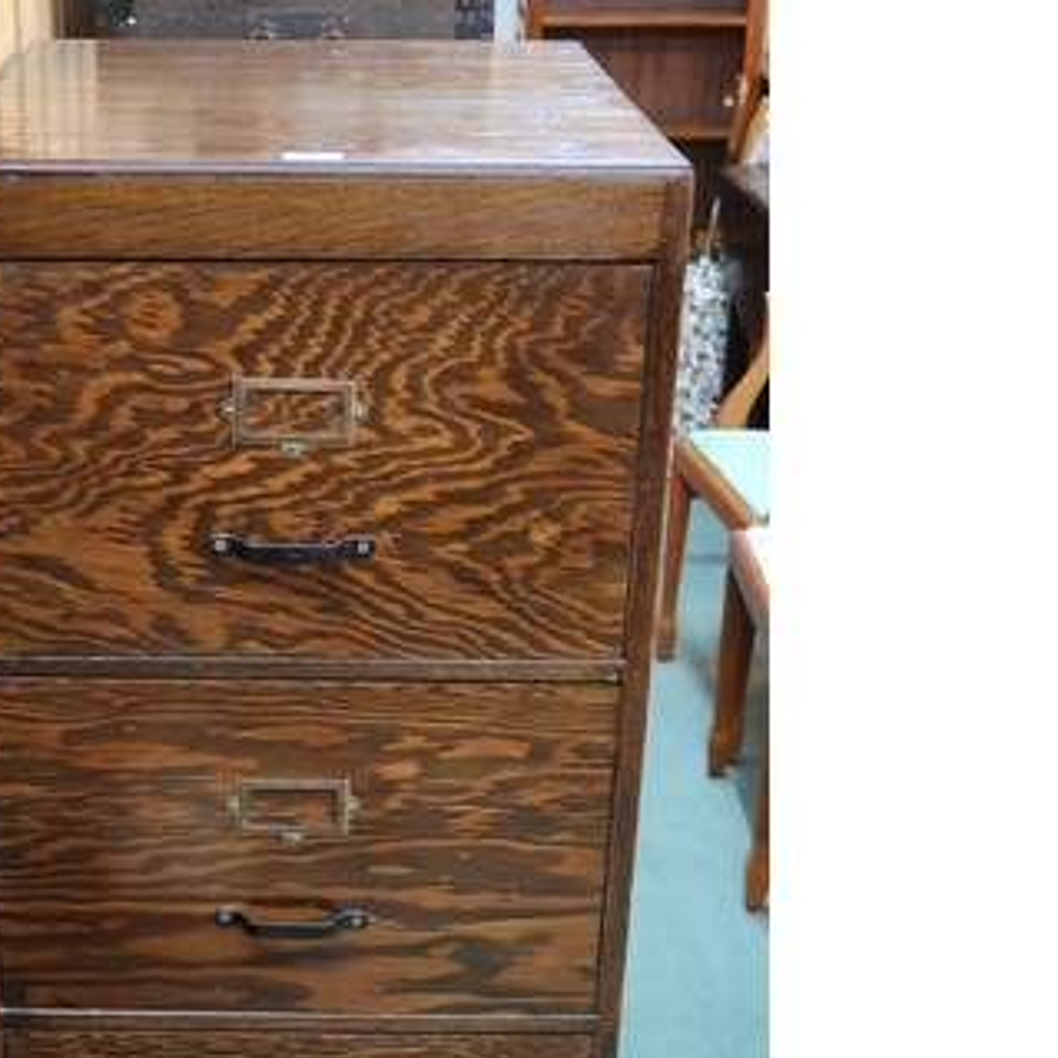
[request] The top drawer front at pixel [409, 469] — depth?
A. 5.5 m
B. 3.2 m
C. 1.9 m
D. 1.1 m
[reply] C. 1.9 m
[request] Looking at this photo, what's the depth of the brass label holder at pixel [293, 824]?
A. 2.0 m
B. 2.8 m
C. 4.0 m
D. 5.8 m
[reply] A. 2.0 m
[request] Is the spot at [154, 250] more than 1 m from where the picture was taken?
A. No
B. Yes
[reply] B. Yes
